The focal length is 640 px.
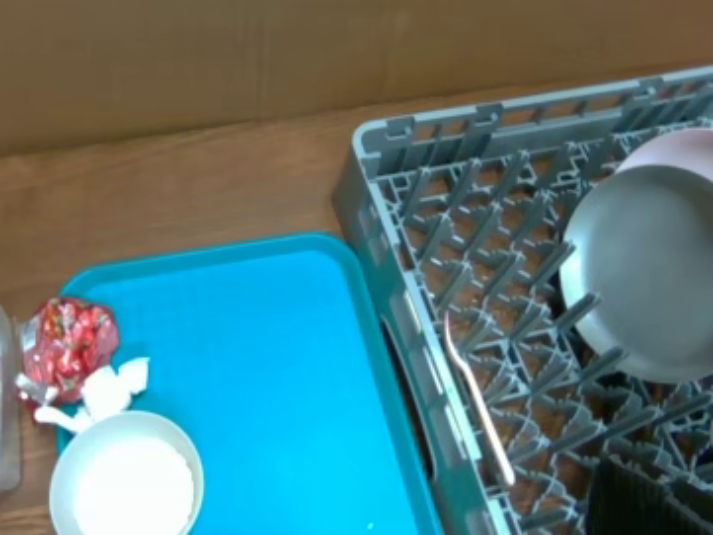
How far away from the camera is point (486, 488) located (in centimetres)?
49.1

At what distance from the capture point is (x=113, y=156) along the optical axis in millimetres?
686

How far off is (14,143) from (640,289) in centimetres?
64.5

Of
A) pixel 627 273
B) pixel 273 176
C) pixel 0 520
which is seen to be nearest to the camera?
pixel 0 520

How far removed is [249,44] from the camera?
63.3cm

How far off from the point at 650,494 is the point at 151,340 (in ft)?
1.83

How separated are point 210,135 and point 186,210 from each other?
0.10 m

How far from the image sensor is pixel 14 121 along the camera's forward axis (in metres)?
0.63

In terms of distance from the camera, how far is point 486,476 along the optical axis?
49.9 cm

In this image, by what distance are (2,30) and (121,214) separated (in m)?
0.21

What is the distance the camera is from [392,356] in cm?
61.9

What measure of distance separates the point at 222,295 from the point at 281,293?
0.06m

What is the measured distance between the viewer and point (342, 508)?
1.816 ft

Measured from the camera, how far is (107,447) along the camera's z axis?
52.9 cm

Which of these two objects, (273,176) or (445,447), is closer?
(445,447)

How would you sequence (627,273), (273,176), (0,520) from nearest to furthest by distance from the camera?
(0,520) < (627,273) < (273,176)

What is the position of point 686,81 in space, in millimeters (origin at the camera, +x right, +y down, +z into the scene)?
(354, -202, 727)

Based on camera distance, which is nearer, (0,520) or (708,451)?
(0,520)

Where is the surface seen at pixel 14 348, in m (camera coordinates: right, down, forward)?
(-0.307, 0.073, 0.547)

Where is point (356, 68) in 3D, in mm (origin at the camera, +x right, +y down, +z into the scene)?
(-2, -221, 710)

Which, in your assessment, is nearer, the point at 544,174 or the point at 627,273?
the point at 627,273

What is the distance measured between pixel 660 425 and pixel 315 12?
1.661 ft

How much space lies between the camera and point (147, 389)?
0.57 metres
